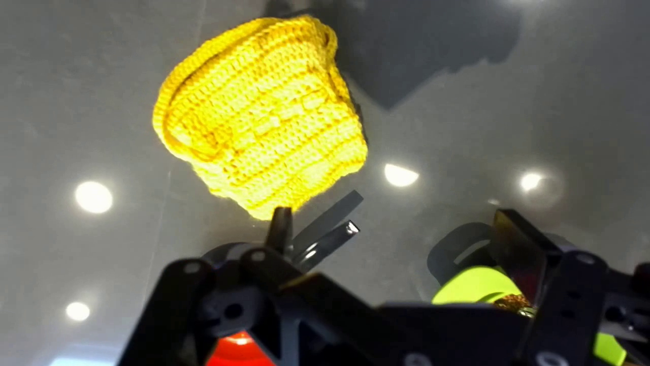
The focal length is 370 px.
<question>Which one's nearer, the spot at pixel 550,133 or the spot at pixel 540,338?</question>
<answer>the spot at pixel 540,338</answer>
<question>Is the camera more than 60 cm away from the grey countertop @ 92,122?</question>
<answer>no</answer>
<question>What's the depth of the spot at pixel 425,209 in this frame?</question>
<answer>43.0 cm</answer>
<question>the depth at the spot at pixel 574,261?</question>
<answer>11.5 cm</answer>
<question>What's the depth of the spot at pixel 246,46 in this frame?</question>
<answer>31.7 cm</answer>
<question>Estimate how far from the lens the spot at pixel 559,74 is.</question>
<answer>37.2 cm</answer>
